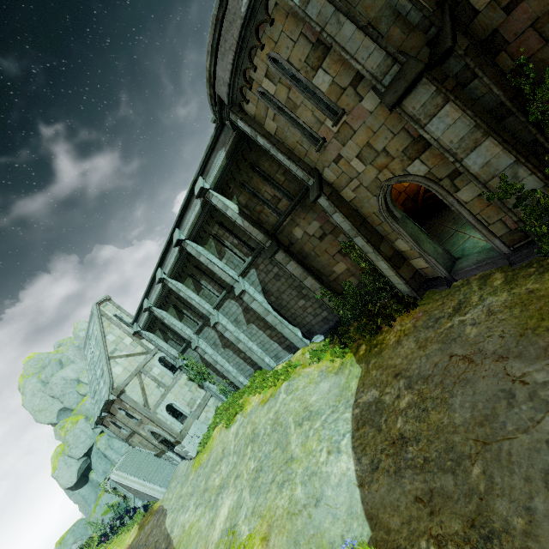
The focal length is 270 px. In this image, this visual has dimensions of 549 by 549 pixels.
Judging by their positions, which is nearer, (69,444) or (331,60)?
(331,60)

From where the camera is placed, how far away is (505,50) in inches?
226

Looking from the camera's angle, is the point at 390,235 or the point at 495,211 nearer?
the point at 495,211

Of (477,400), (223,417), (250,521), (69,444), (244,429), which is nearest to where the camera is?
(477,400)

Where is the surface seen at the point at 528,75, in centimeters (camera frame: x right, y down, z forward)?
(535, -419, 577)

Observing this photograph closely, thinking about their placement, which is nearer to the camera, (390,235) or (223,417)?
(390,235)

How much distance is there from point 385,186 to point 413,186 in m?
8.45

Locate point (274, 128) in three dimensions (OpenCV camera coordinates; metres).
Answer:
(-0.01, -4.94, 9.27)

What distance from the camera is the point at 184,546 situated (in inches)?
479

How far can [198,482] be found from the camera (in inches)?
633

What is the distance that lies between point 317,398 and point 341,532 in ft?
15.7

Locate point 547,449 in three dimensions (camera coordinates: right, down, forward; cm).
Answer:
(430, 276, 432)

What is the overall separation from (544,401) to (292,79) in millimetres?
9190

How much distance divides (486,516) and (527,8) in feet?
29.3

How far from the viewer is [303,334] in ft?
51.6

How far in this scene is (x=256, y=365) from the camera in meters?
19.1

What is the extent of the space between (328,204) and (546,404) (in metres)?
7.48

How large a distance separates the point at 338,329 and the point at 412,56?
35.2ft

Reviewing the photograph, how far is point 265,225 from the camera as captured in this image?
44.4 ft

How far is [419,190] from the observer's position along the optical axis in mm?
15227

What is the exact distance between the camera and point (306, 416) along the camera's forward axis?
33.9 feet

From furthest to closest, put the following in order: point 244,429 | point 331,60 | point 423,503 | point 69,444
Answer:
point 69,444 > point 244,429 > point 331,60 > point 423,503

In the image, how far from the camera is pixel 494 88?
5891mm
